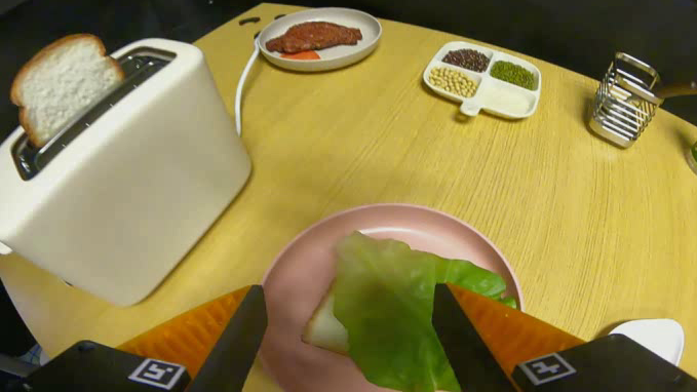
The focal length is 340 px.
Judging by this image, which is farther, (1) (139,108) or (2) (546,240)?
(2) (546,240)

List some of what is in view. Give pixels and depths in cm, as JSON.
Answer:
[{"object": "crinkled green lettuce leaf", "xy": [394, 315], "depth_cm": 18.6}, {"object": "round pink plate", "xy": [304, 269], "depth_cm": 26.8}, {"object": "cream toaster", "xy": [124, 171], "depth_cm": 18.8}, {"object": "white bread slice", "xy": [326, 331], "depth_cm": 22.5}, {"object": "wooden table", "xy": [591, 207], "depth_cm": 29.7}]

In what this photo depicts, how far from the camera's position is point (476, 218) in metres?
0.305

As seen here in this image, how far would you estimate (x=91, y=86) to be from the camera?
19.0cm

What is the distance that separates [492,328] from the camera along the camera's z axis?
0.338 ft

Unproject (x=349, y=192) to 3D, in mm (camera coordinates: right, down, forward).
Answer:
(1, -4, 332)

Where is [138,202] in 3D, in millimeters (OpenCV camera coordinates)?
(-151, 10, 210)

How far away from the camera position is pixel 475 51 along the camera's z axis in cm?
46.0

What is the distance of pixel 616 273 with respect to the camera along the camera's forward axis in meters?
0.248

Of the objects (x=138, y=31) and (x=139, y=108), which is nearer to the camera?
(x=139, y=108)

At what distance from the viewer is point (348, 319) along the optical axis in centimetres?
19.8

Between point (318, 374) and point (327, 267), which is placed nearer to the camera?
point (318, 374)

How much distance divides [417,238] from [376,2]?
0.568m

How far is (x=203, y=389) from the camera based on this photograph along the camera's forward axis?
0.070 metres

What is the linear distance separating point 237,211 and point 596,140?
454 millimetres

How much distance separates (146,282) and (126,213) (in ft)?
0.287

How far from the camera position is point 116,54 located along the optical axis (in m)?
0.224

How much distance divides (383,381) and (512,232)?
201 mm
